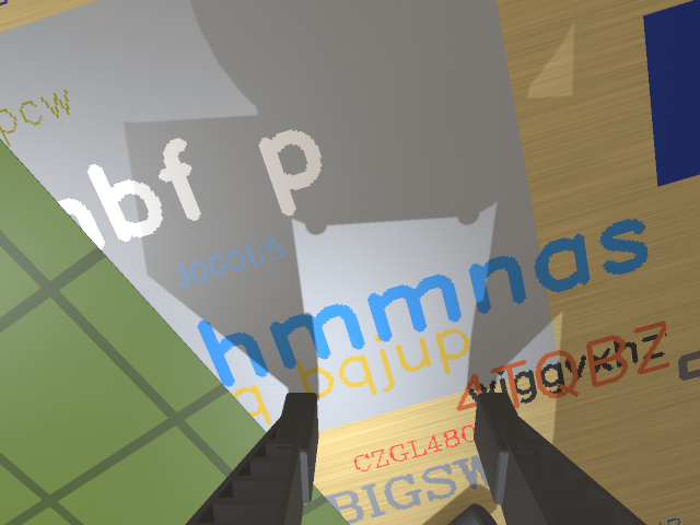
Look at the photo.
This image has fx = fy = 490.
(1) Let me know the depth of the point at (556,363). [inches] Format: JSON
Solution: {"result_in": 6.0}
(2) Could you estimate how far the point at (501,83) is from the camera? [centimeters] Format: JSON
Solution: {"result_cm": 12.4}
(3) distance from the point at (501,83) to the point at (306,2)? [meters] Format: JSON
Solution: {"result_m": 0.052}
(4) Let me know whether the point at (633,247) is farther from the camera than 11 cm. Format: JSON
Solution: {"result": true}
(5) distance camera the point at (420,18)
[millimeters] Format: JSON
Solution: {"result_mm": 119}
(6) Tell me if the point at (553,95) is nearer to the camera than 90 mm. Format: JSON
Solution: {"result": false}
